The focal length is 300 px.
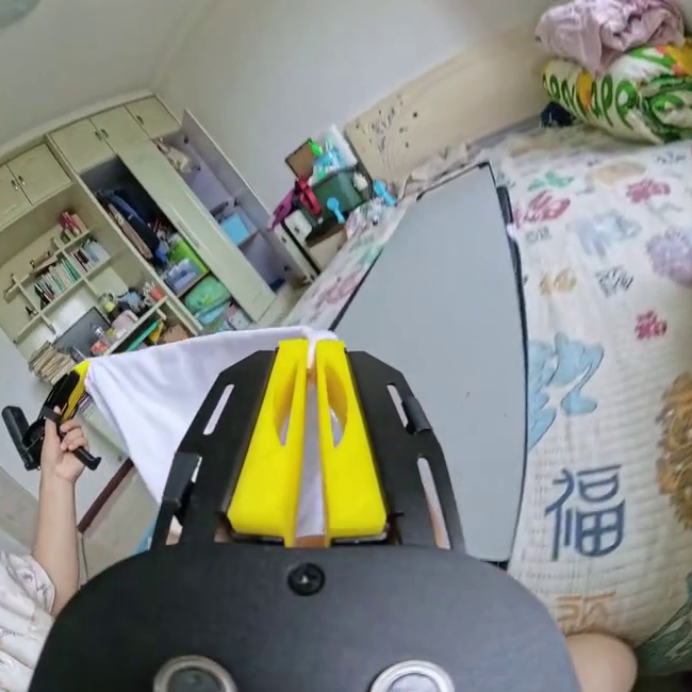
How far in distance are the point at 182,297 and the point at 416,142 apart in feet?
11.214

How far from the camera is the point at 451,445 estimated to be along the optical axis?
19.44 inches

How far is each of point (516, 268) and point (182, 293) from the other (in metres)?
3.819

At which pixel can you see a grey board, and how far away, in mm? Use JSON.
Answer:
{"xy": [438, 330], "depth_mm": 764}

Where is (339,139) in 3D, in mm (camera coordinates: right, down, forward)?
(-22, -2325, 2951)

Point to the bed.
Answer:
[619, 298]

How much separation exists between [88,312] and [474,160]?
455.4cm

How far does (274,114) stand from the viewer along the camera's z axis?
295.2 centimetres

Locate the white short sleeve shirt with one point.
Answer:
(171, 394)

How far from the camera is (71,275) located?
2.812m

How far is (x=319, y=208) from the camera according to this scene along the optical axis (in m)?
3.279

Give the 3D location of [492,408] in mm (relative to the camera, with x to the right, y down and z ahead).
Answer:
(265, 109, 503)

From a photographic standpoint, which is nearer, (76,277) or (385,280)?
(385,280)

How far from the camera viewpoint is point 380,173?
3.039 meters

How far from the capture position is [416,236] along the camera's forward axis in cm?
143.8

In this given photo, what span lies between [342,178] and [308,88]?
1172mm

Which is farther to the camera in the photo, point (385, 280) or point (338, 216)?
point (338, 216)

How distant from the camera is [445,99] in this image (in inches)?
88.99

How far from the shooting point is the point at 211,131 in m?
3.294

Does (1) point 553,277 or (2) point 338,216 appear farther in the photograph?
(2) point 338,216
